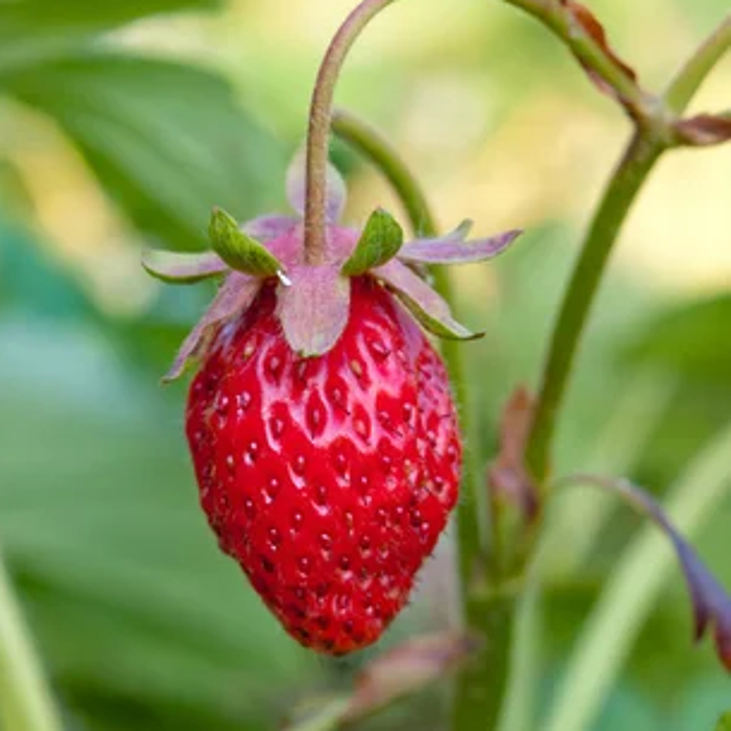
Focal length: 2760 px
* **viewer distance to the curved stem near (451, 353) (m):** 0.158
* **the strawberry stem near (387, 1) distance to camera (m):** 0.138
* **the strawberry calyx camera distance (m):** 0.142
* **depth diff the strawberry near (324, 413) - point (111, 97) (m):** -0.059
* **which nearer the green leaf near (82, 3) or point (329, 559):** point (329, 559)
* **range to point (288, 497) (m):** 0.145
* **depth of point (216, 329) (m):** 0.148
